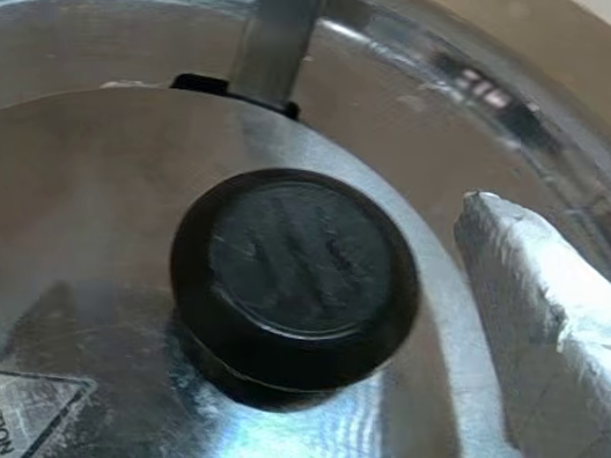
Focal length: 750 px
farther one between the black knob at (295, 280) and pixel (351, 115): pixel (351, 115)
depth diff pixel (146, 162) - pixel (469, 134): -2.9 centimeters
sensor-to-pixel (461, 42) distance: 19.3 centimeters
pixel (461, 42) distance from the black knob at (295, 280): 9.5 centimeters
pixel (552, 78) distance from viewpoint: 19.5 centimeters
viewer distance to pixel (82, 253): 14.2 centimeters
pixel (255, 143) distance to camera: 16.7 centimeters
